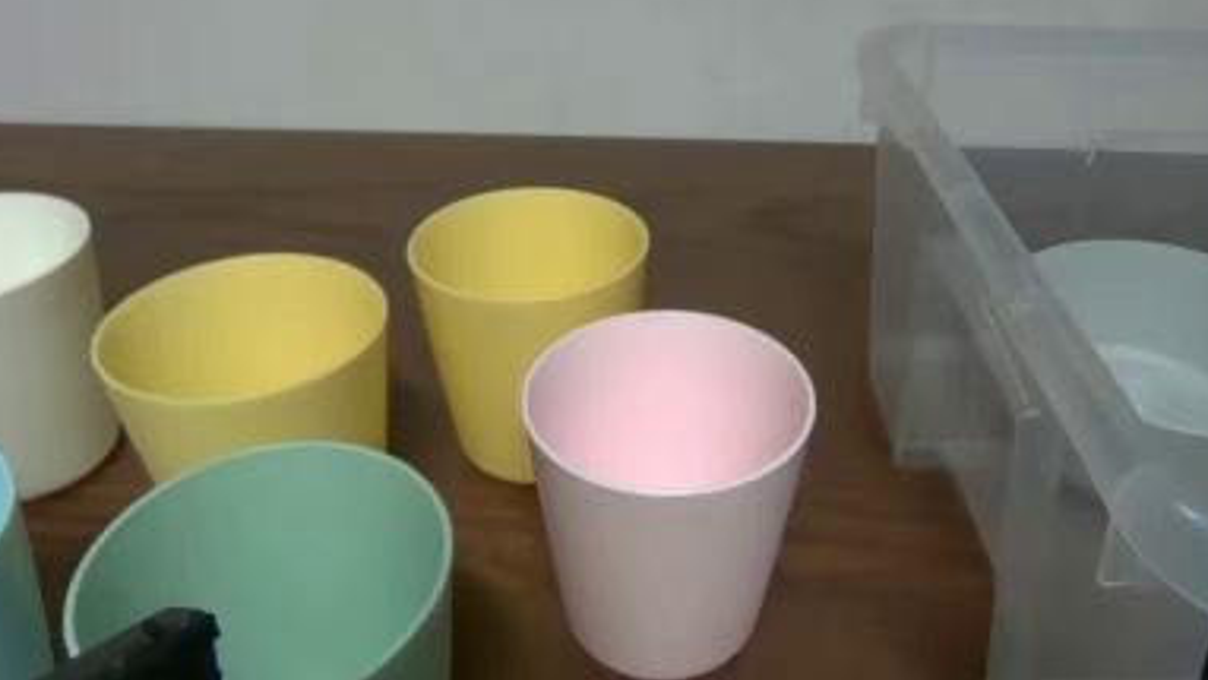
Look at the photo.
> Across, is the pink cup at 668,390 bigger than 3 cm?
Yes.
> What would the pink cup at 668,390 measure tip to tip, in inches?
Somewhere around 3.9 in.
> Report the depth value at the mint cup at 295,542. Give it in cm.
The camera is 25.3 cm from the mint cup at 295,542.
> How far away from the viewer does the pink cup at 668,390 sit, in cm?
It's roughly 30.4 cm from the lens.
